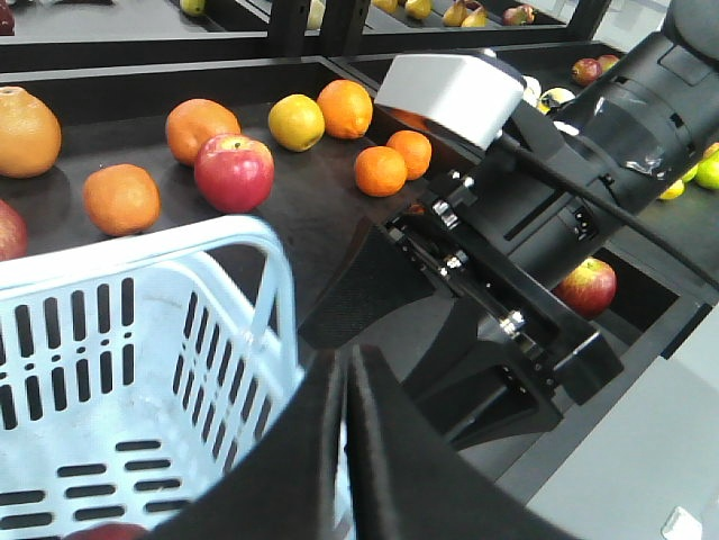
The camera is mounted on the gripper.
Which direction would be a mistaken instruction for sliding from the red apple over to the smaller orange at (380,169) in this image, right or left? -> Left.
If the aim is to nudge the smaller orange at (380,169) so it ends up further from the red apple, should the gripper contact the smaller orange at (380,169) on its right or left side from the camera's perspective? -> Left.
With the camera held level facing north, which way from centre lies the basket at (146,376), west or east? -> West.
Were the photo reflected across its vertical midline, where would the basket at (146,376) end up, right or left? -> Right.
